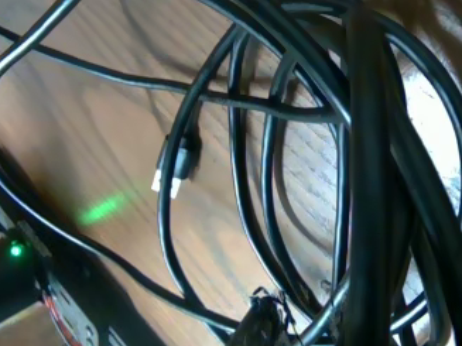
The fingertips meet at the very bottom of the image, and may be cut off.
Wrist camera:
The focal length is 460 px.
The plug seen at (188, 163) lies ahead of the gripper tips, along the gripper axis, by 12.0 cm.
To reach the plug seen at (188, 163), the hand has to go left.
